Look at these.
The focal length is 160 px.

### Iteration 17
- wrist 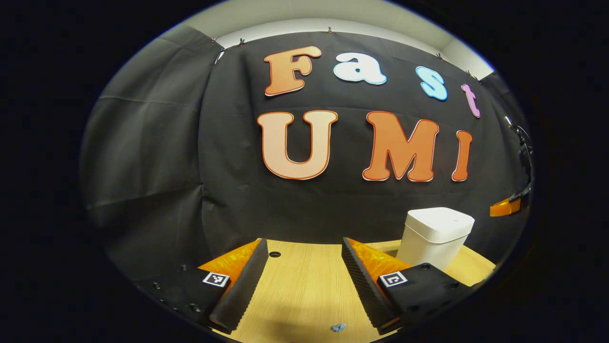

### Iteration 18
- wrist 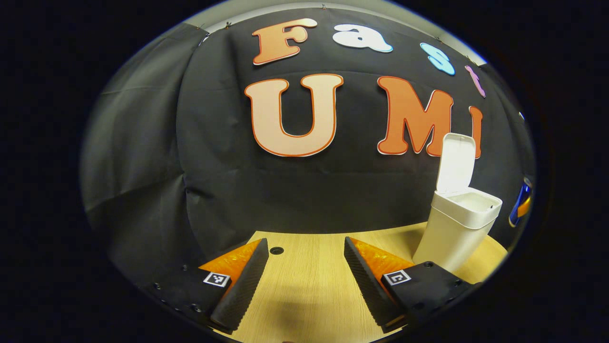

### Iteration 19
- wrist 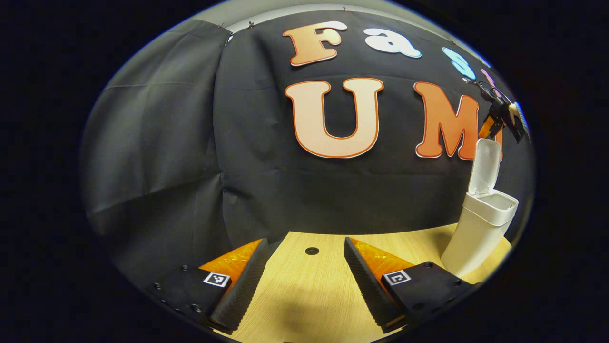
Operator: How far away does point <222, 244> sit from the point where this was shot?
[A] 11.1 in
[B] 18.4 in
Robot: B
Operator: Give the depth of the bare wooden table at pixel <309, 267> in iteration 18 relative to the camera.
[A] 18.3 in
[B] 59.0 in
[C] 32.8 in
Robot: A
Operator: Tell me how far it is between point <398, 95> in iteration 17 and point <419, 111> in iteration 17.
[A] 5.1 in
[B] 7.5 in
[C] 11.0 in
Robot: A
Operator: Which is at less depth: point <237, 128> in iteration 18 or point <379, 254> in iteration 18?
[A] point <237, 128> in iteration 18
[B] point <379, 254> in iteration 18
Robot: B
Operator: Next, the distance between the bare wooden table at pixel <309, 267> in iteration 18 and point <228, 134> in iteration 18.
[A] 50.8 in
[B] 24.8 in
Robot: B
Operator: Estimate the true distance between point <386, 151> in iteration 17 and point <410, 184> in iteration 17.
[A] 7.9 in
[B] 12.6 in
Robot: A
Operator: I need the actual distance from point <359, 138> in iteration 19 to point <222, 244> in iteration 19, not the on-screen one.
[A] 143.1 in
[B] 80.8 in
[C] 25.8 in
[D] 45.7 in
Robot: C
